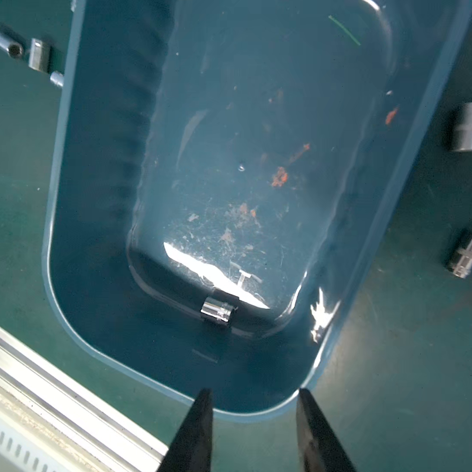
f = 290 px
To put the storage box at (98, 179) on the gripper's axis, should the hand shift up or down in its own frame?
Up
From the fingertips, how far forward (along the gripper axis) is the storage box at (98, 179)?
108 mm
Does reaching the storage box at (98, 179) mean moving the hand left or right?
Left
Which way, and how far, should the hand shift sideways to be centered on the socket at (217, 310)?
Left by 21 mm
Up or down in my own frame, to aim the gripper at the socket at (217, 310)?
Down
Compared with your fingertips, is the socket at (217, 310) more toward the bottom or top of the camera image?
Top
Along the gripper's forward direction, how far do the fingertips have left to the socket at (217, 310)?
104 mm
